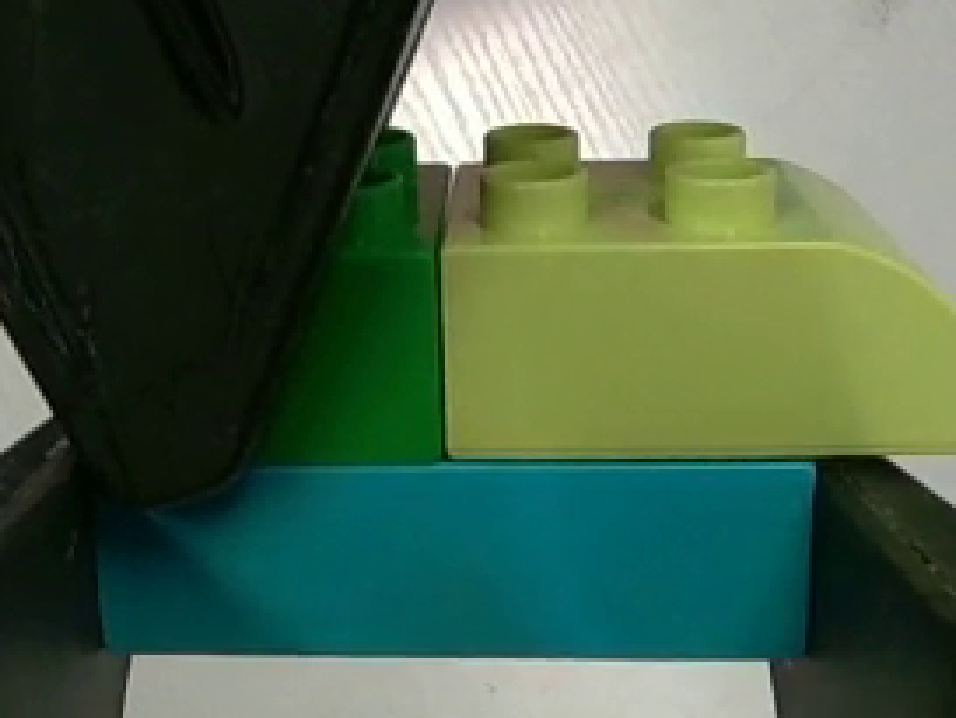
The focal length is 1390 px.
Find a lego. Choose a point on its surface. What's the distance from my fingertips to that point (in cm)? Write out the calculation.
Where the fingertips would meet: at (450, 426), depth ≈ 14.9 cm
Lego: at (684, 306), depth ≈ 11.7 cm
Ahead = object depth − fingertip depth = 11.7 − 14.9 = -3.2 cm
Right of the fingertips ≈ 2.0 cm
Down from the fingertips ≈ -1.5 cm
Total distance = √(ahead² + right² + down²) = √((-3.2)² + 2.0² + (-1.5)²) = 4.1 cm
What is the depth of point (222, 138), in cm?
10.0
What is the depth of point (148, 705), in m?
0.334
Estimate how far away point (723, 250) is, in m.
0.116
